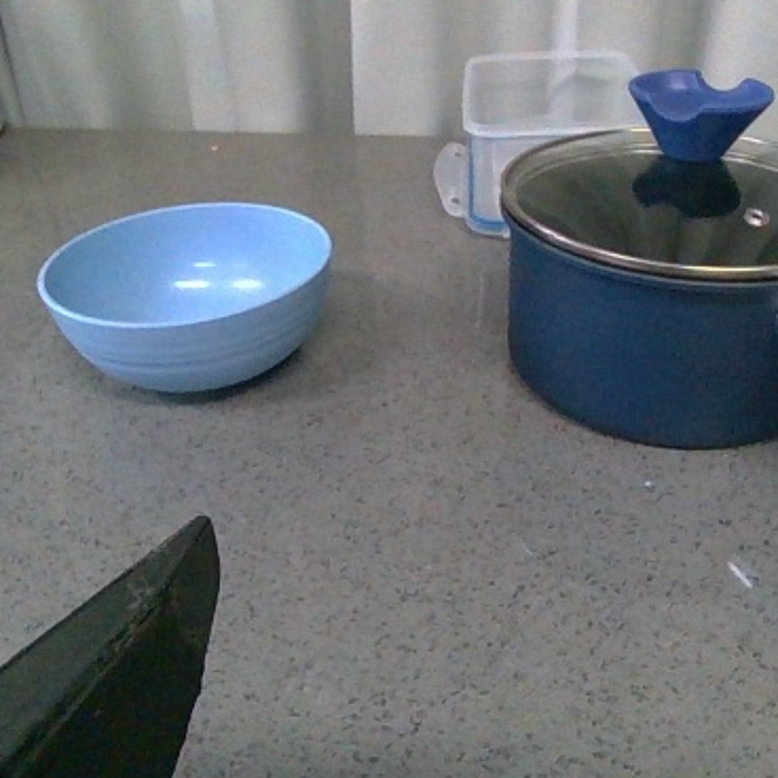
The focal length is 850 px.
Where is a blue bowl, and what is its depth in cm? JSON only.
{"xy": [187, 299], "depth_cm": 45.3}
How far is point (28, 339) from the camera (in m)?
0.447
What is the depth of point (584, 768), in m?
0.239
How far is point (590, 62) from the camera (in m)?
0.707
